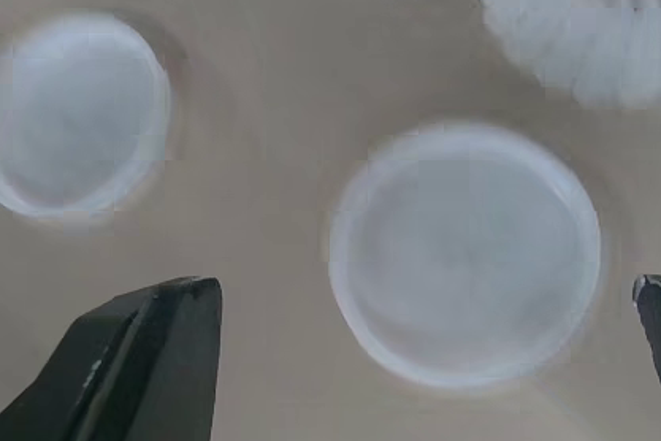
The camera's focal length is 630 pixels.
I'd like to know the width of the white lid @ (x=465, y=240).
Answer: About 7.1 centimeters
